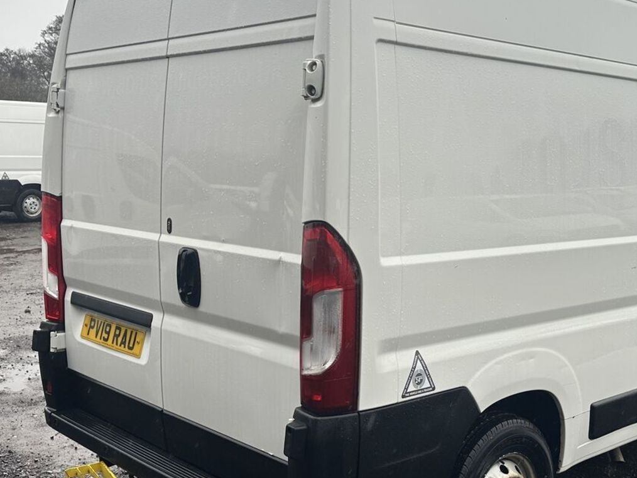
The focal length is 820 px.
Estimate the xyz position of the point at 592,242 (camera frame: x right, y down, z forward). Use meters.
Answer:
(1.19, 0.02, 3.57)

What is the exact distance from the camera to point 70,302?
3981mm

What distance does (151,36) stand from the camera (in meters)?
3.42

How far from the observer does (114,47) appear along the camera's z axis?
362cm

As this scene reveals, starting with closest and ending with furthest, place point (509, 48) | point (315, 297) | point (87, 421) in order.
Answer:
point (315, 297)
point (509, 48)
point (87, 421)

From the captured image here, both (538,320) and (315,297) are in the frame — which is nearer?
(315,297)

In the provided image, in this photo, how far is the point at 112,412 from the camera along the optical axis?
12.2 feet

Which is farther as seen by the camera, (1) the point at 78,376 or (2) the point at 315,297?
(1) the point at 78,376

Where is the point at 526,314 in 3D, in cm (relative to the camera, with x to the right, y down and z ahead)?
(84, 31, 332)

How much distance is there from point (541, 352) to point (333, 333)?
114 centimetres

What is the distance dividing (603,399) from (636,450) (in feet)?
5.09

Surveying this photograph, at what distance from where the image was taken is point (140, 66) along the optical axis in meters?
3.47

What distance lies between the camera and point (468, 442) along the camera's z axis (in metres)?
3.19

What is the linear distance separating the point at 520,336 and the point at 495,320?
0.19 m

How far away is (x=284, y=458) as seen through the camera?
2.88 m

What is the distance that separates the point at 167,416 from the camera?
11.1ft

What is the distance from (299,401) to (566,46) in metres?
1.85

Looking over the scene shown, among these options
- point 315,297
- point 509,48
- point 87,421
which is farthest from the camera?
point 87,421

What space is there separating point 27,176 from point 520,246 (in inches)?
652

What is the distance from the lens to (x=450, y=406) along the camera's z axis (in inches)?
118

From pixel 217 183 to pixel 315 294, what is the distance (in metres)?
0.67

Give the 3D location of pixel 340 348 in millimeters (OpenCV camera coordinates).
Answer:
(73, 356, 2664)
